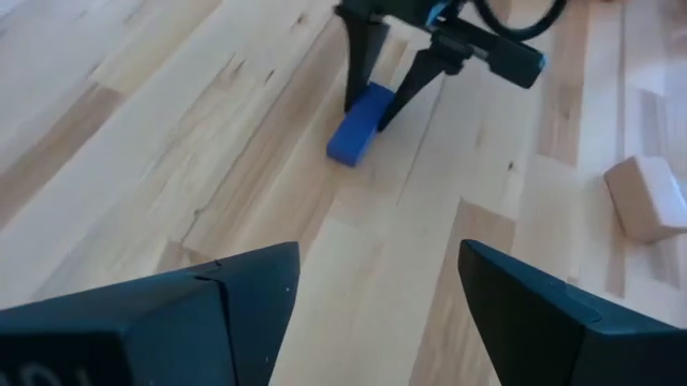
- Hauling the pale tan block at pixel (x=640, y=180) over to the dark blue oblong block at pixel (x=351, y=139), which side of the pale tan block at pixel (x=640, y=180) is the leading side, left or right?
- Left
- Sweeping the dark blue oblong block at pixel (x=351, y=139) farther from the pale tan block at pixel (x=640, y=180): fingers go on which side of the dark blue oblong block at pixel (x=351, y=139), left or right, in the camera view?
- Right
